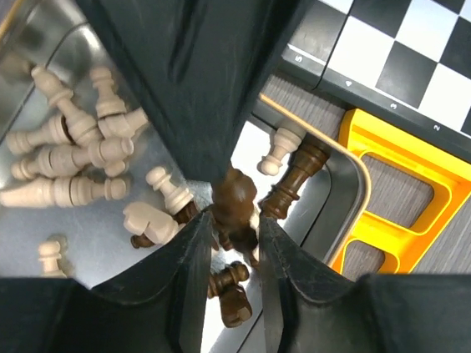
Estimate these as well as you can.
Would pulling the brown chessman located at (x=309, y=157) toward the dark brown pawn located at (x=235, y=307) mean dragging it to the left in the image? yes
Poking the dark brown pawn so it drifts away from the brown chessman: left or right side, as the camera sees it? right
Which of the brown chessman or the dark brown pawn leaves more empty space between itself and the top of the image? the dark brown pawn
